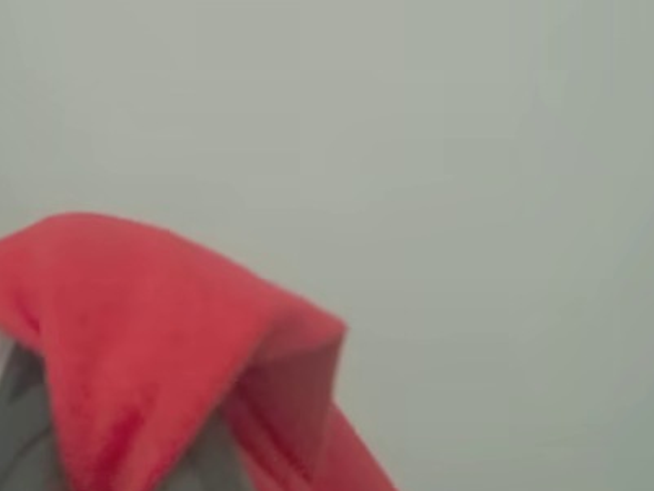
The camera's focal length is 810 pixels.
The distance between the camera and pixel x=51, y=263 comes out to 87 mm.
Ranking pixel x=61, y=62 and pixel x=186, y=340 by depth, the farther comes out as pixel x=61, y=62.
The z-distance from the camera to pixel x=132, y=113 is 714 mm.
The camera sees pixel x=592, y=428 at a depth of 709 mm.
The depth of pixel x=18, y=423 is 74 mm.
